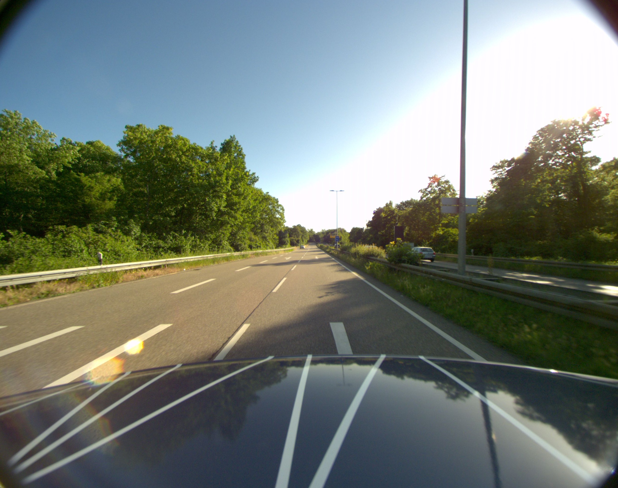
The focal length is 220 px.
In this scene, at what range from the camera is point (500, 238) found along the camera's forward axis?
70.7 feet

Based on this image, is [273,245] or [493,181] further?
[273,245]

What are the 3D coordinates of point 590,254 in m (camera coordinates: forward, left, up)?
(14.56, -18.81, -0.54)

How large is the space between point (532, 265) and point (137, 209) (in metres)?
32.4

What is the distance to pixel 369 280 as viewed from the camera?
9.60m

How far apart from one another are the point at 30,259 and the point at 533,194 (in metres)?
38.1

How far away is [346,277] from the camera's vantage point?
10834mm

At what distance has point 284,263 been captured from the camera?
1887cm

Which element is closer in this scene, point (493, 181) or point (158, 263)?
point (158, 263)

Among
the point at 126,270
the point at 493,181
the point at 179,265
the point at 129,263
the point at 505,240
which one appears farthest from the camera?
the point at 493,181

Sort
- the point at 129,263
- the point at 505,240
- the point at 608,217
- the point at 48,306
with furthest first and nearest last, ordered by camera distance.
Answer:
1. the point at 608,217
2. the point at 505,240
3. the point at 129,263
4. the point at 48,306

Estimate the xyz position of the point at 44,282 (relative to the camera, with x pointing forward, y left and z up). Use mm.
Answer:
(6921, 8487, -1149)

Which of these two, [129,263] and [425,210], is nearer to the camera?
[129,263]

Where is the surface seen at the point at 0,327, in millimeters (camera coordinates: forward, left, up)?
(4777, 6827, -1777)

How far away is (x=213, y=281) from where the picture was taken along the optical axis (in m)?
10.3

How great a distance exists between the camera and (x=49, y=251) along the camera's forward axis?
9186mm

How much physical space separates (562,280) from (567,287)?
289cm

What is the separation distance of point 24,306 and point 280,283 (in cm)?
754

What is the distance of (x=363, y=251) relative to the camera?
57.1 feet

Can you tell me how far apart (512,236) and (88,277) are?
107ft

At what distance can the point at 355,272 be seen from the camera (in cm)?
1256

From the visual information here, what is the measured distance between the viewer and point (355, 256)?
1740cm

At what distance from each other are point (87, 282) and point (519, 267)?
74.2ft
